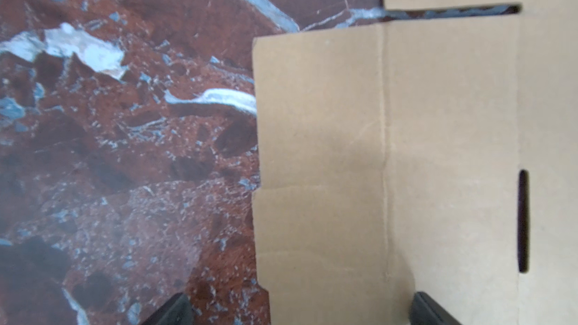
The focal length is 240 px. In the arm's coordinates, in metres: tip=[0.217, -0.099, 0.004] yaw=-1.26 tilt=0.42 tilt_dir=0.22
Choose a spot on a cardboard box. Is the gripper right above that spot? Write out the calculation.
Cardboard box: at (409, 114)
Where the gripper would land: (299, 302)
Error right in the picture: about 0.044 m
Error up in the picture: about 0.072 m
Picture right, in the arm's axes = (cos(yaw), sin(yaw)) = (cos(-1.26), sin(-1.26)) = (0.306, -0.952)
Picture up, in the arm's axes = (-sin(yaw), cos(yaw)) = (0.952, 0.306)
Move = error right * picture right + error up * picture up = 0.044 * (0.306, -0.952) + 0.072 * (0.952, 0.306) = (0.082, -0.020) m
Goal = tip + move = (0.217, -0.099) + (0.082, -0.020) = (0.299, -0.119) m
Length of the move = sqrt(0.082^2 + (-0.020)^2) = 0.084 m
Lined up (within 0.02 m)? 0.084 >= 0.02, so no
